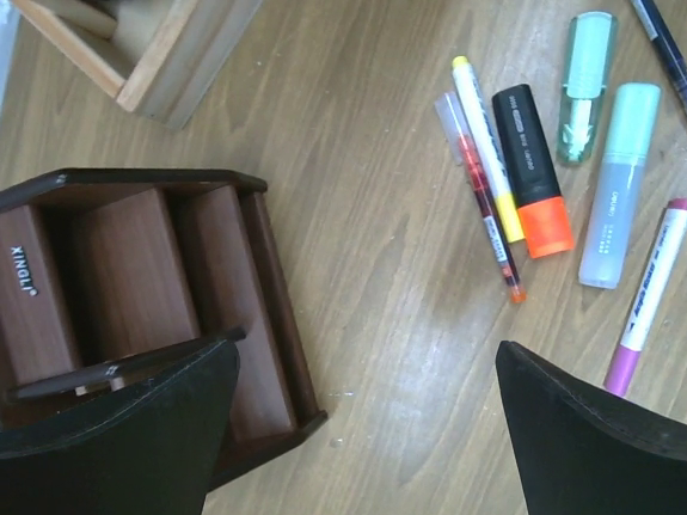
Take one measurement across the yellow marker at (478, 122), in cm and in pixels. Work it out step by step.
True size ≈ 12.3 cm
Edge pixels: (457, 57), (518, 240)
Size in the image = √((518 - 457)² + (240 - 57)²) = 193 px
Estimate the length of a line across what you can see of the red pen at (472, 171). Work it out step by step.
True size ≈ 14.2 cm
Edge pixels: (443, 95), (523, 300)
Size in the image = √((523 - 443)² + (300 - 95)²) = 220 px
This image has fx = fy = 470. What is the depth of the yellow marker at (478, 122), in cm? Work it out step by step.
Depth = focal length · true size / size in the image = 470 · 12.3 / 193 = 30.0 cm
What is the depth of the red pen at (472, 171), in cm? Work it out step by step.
Depth = focal length · true size / size in the image = 470 · 14.2 / 220 = 30.3 cm
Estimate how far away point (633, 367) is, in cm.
28.7
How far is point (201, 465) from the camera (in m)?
0.121
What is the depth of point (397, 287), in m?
0.329
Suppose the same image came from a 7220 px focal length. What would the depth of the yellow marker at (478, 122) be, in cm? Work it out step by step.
Depth = focal length · true size / size in the image = 7220 · 12.3 / 193 = 460.1 cm
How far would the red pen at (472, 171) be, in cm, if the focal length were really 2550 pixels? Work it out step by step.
Depth = focal length · true size / size in the image = 2550 · 14.2 / 220 = 164.6 cm
